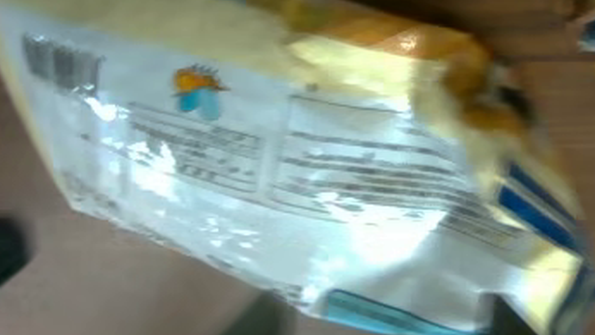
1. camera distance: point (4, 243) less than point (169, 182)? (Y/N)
Y
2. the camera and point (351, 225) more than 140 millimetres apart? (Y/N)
Y
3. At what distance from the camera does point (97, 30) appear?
about 181 millimetres
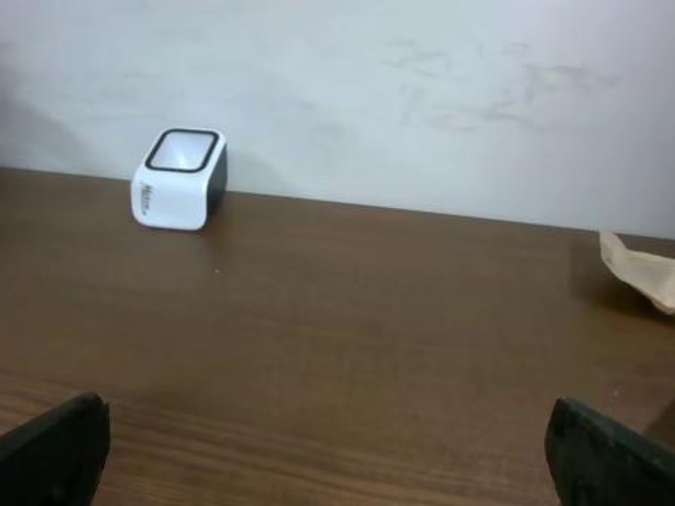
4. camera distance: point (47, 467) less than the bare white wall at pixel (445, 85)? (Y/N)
Y
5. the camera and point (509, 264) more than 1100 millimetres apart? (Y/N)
N
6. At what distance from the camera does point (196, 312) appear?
about 402 millimetres
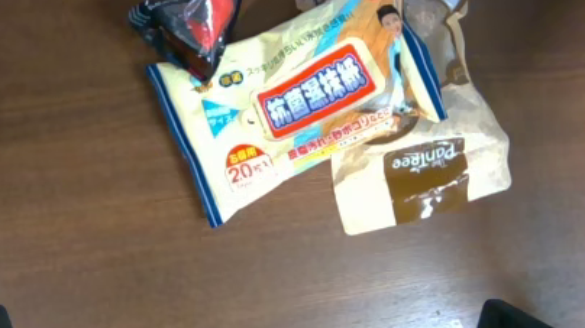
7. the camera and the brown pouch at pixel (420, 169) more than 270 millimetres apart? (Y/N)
Y
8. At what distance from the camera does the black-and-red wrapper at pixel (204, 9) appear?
about 355 millimetres
